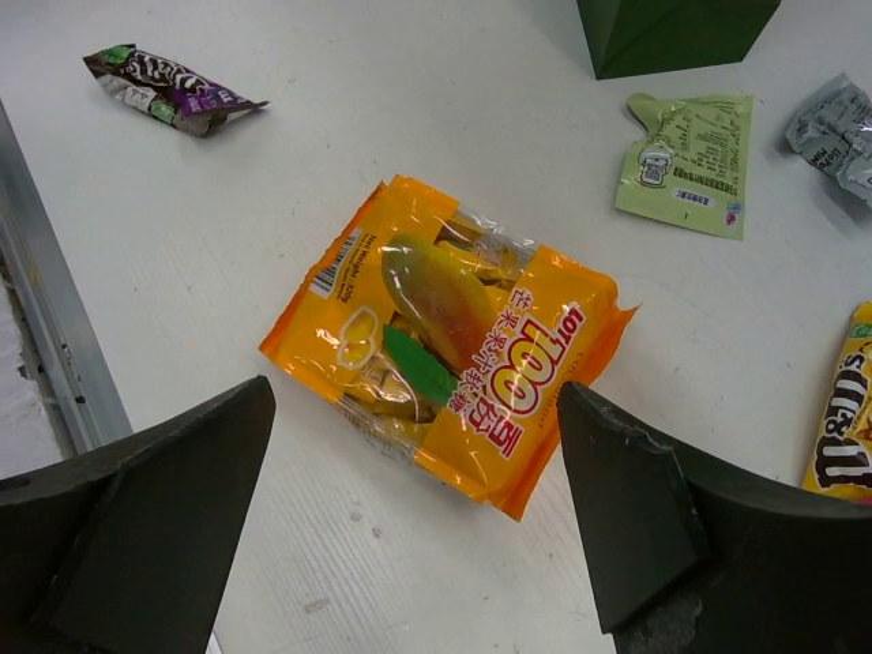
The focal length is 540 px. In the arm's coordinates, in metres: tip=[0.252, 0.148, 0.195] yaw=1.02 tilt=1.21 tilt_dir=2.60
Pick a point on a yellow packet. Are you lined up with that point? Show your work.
Yellow packet: at (440, 326)
Going straight down, the gripper lands at: (430, 444)
Offset right in the picture ≈ 0.005 m
Offset up in the picture ≈ 0.058 m
Picture right, in the arm's axes = (cos(yaw), sin(yaw)) = (cos(1.02), sin(1.02)) = (0.523, 0.852)
Picture up, in the arm's axes = (-sin(yaw), cos(yaw)) = (-0.852, 0.523)
Move = offset right · picture right + offset up · picture up = 0.005 · (0.523, 0.852) + 0.058 · (-0.852, 0.523) = (-0.047, 0.035) m
Target = tip + move = (0.252, 0.148) + (-0.047, 0.035) = (0.205, 0.183) m
Distance to move = √((-0.047)² + 0.035²) = 0.059 m
Lined up (within 0.02 m)? 0.059 ≥ 0.02, so no
